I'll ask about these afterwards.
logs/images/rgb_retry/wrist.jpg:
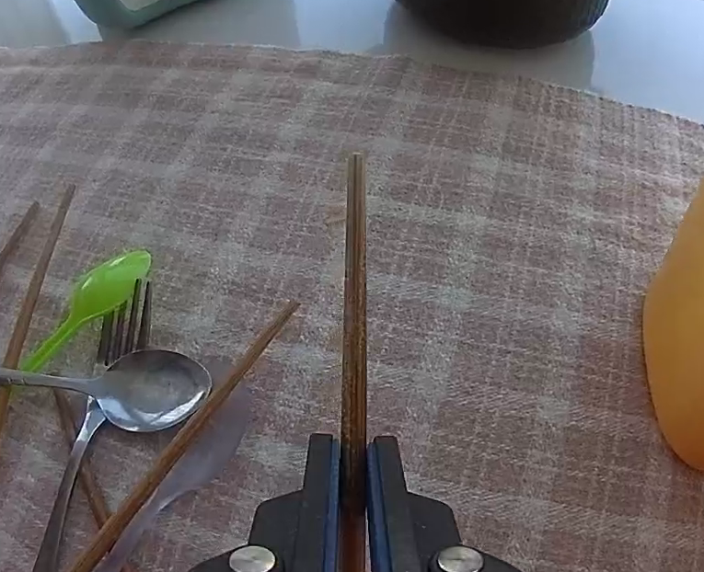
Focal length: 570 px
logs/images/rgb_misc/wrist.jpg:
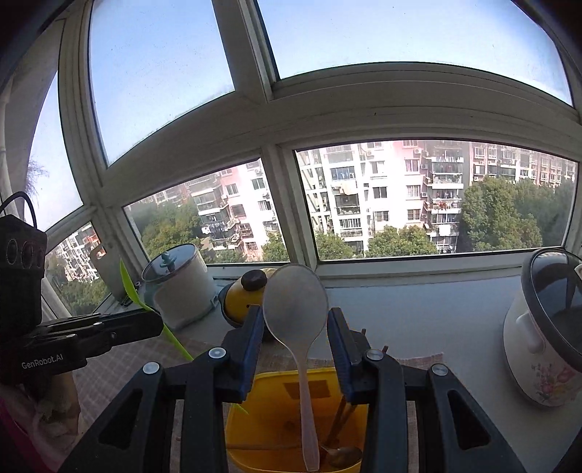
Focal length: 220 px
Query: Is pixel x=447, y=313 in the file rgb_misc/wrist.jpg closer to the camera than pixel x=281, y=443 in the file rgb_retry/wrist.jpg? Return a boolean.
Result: False
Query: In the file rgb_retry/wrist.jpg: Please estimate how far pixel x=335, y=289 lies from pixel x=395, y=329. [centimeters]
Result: 3.1 centimetres.
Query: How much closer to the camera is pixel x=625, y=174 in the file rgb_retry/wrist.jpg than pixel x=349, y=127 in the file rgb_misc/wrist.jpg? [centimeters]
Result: 6.9 centimetres.
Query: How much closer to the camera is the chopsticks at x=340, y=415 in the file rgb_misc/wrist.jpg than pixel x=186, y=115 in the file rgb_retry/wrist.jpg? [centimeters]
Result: 11.0 centimetres.
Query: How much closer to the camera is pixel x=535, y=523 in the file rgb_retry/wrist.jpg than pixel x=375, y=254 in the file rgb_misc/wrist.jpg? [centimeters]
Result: 34.3 centimetres.
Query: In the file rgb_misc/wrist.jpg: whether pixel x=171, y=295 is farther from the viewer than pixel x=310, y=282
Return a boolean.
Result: True
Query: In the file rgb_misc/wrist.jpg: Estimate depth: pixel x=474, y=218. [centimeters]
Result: 39.4 centimetres.
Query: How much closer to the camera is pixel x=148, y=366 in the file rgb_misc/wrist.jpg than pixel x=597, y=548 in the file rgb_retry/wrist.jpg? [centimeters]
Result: 10.8 centimetres.
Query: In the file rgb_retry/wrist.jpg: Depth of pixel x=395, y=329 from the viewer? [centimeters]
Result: 22.3 centimetres.
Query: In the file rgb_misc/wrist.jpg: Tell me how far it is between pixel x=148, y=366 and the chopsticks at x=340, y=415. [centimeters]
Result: 20.9 centimetres.
